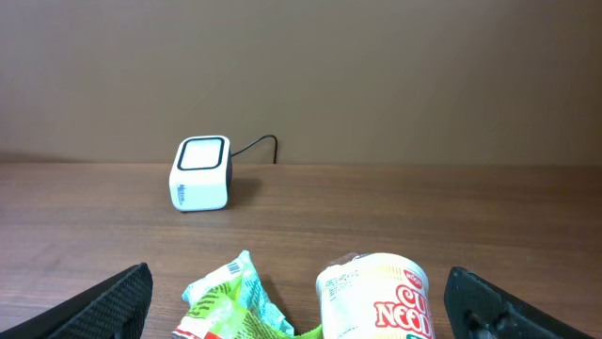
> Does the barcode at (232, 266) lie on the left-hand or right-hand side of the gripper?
Left
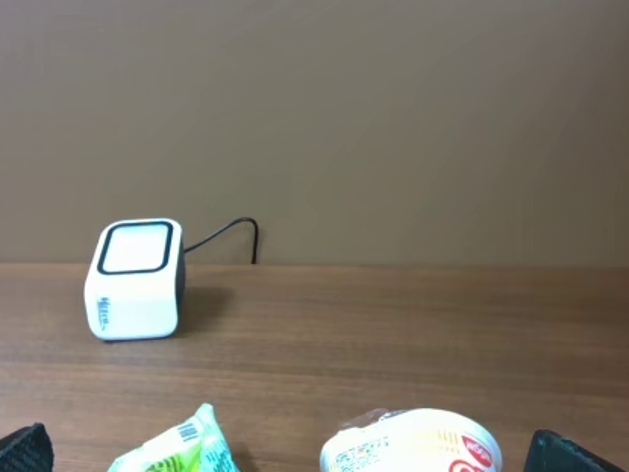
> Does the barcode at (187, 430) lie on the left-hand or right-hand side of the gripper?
Left
